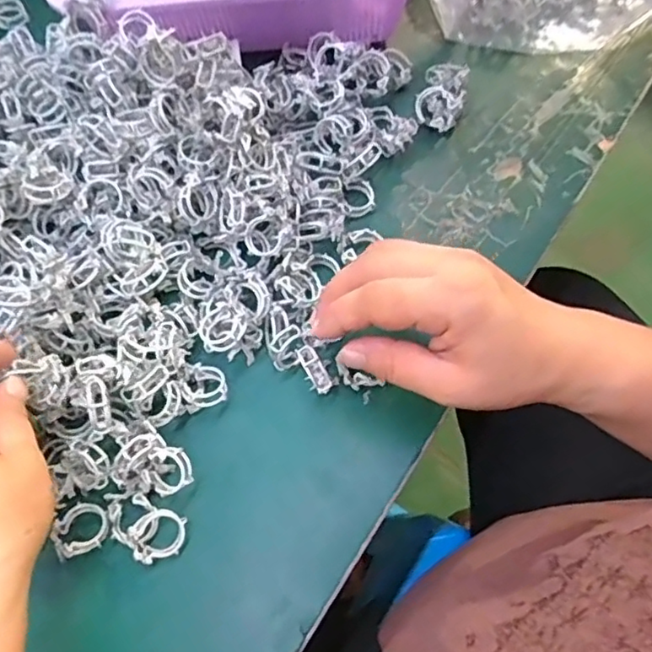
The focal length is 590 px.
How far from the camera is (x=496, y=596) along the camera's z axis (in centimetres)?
27.4

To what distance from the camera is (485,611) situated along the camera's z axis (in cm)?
26.5

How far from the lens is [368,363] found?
11.29 inches

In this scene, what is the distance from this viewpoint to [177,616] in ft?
0.988

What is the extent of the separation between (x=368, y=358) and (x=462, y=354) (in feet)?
0.145

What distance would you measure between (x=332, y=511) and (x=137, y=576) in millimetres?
111

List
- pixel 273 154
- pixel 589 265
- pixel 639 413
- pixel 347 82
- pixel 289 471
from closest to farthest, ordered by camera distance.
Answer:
pixel 639 413
pixel 289 471
pixel 273 154
pixel 347 82
pixel 589 265

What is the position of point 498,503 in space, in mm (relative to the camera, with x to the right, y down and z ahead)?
(153, 160, 536)

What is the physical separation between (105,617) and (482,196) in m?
0.337

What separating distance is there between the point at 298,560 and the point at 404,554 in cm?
38.6

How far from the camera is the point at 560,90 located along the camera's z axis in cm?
43.2

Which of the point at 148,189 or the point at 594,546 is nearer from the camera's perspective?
the point at 594,546

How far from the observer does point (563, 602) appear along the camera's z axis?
0.233 meters

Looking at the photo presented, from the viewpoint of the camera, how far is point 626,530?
0.250 meters

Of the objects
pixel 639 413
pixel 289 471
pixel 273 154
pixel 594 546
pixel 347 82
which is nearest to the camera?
pixel 594 546

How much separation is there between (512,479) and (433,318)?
1.062ft

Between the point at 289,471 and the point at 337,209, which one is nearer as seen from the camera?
the point at 289,471

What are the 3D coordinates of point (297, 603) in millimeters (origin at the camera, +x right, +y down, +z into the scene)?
(-15, 144, 301)

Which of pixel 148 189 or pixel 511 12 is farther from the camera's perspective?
pixel 511 12

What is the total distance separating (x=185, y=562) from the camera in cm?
30.8

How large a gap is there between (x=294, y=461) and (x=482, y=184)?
219 millimetres

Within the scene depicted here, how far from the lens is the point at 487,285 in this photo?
10.33 inches

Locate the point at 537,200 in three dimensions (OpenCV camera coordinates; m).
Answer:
(0.136, -0.081, 0.399)
